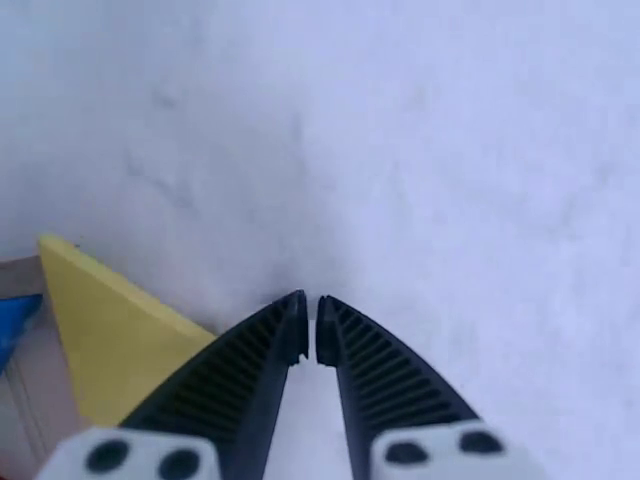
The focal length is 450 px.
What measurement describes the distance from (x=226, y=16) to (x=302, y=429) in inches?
4.91

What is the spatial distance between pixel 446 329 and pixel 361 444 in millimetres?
63

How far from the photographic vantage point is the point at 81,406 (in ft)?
0.464

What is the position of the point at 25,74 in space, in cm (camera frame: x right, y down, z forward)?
(-8.1, -4.5, 12.8)

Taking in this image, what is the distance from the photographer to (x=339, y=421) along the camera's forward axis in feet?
0.472

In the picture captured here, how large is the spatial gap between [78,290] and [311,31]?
0.321 ft

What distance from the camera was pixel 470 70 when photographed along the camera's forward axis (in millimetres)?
121

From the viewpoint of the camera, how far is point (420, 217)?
0.420 ft

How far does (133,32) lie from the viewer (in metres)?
0.125

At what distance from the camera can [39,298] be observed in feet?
0.442

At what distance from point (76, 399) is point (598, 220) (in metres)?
0.163

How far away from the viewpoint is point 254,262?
0.135 meters

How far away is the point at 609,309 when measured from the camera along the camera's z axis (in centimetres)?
13.0

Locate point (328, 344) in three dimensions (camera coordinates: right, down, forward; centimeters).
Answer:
(0.4, 2.9, 11.6)

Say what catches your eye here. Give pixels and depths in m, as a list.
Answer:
- yellow triangle (111, 341): 0.135 m
